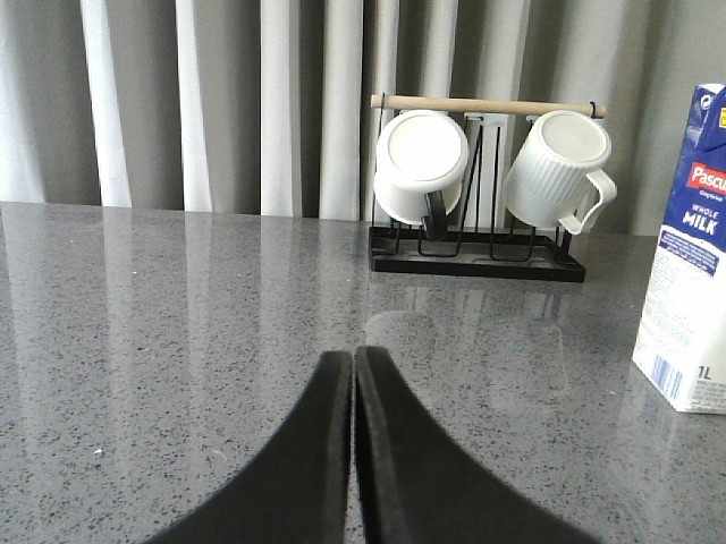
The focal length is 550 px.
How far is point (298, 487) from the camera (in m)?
0.07
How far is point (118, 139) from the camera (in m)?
0.74
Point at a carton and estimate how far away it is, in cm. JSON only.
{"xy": [678, 351], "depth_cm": 36.2}
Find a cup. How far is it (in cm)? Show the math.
Position in the image: (560, 159)
Endpoints: (539, 227), (594, 123)
Size in the image = √((594 - 539)² + (227 - 123)²) = 118 px
Real size ≈ 11.3 cm
Depth = focal length · real size / size in the image = 550 · 11.3 / 118 = 52.7 cm
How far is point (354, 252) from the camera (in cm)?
62.9
